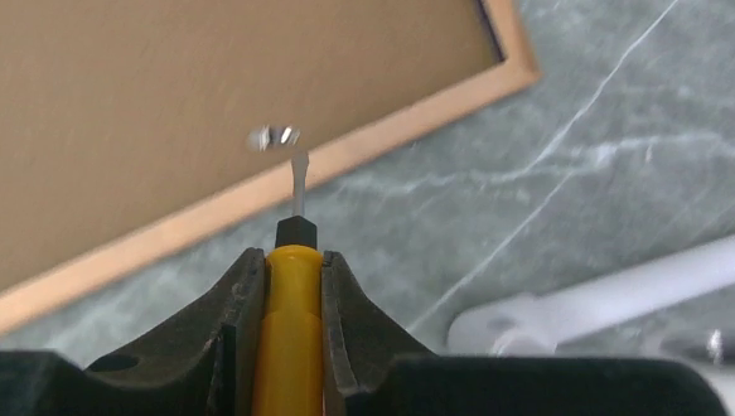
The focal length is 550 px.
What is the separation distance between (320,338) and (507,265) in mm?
205

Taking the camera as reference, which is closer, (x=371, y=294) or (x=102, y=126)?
(x=102, y=126)

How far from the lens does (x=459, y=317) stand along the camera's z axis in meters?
0.283

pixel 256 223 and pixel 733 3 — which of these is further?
pixel 733 3

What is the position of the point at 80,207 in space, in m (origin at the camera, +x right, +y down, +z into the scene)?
(-0.125, 0.000, 0.226)

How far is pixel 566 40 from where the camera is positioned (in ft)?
1.013

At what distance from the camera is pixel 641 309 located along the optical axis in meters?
0.300

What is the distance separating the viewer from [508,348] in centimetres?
24.5

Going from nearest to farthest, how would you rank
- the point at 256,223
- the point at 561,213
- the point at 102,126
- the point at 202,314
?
the point at 202,314 → the point at 102,126 → the point at 256,223 → the point at 561,213

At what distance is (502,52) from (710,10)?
0.468 ft

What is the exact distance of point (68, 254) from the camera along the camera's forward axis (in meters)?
0.226

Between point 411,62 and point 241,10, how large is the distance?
0.088 metres

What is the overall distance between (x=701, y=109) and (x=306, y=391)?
0.326 m

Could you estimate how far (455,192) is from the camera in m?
0.293

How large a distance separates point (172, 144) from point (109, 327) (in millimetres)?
89

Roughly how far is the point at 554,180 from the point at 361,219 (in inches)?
4.43

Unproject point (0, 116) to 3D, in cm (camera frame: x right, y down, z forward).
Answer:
(-15.5, -3.8, 21.5)

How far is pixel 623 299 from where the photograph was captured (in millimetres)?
298

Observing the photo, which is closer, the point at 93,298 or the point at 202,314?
the point at 202,314

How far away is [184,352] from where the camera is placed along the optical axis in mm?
78

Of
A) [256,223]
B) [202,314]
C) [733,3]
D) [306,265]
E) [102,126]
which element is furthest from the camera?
[733,3]

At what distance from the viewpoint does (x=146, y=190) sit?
0.235 m

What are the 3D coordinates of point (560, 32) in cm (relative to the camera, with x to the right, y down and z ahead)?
(10.5, -9.6, 30.7)
